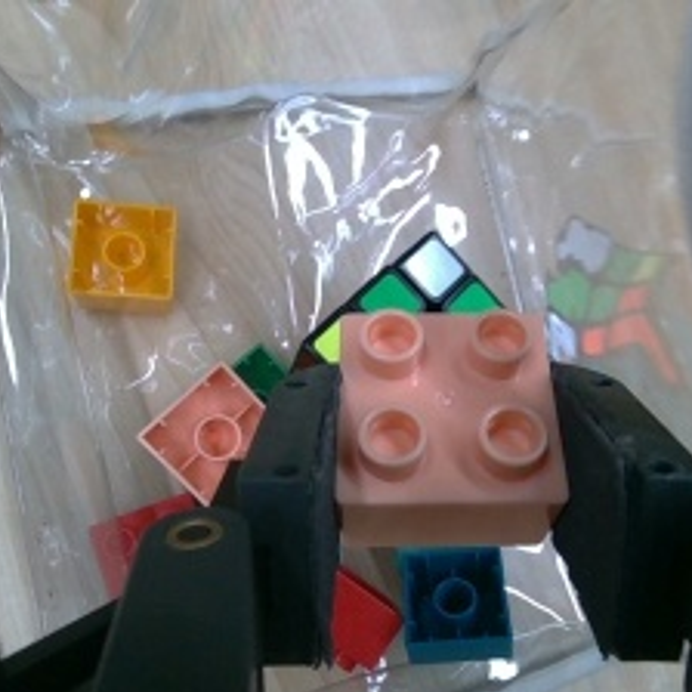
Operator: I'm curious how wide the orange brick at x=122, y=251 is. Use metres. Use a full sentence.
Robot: The orange brick at x=122, y=251 has a width of 0.032 m.
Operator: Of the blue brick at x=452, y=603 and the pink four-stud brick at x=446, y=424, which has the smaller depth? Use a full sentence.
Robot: Comparing the blue brick at x=452, y=603 and the pink four-stud brick at x=446, y=424, the smaller distance from the camera belongs to the pink four-stud brick.
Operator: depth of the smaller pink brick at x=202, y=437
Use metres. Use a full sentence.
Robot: Relative to the camera, the smaller pink brick at x=202, y=437 sits at a depth of 0.193 m.
